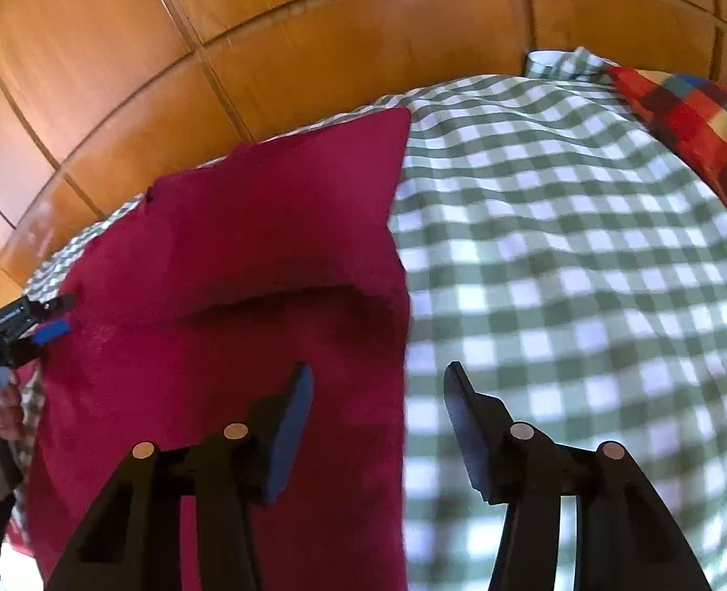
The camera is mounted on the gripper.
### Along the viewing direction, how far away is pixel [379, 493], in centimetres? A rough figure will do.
11 cm

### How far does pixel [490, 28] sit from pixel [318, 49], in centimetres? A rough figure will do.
21 cm

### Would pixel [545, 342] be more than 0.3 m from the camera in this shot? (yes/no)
no

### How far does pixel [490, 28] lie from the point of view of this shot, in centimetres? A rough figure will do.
26 cm

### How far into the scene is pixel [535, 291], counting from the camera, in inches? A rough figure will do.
6 in

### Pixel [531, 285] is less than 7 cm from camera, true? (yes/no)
no

